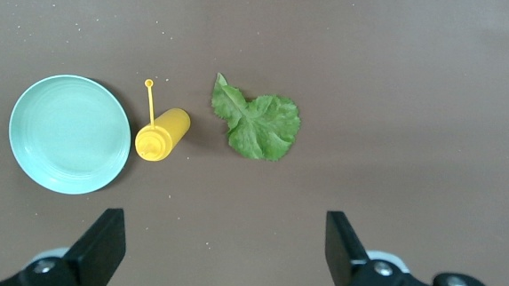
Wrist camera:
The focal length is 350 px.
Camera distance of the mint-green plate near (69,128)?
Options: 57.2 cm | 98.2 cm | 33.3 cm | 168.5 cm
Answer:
57.2 cm
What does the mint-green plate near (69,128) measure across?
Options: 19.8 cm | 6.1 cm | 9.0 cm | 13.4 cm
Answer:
19.8 cm
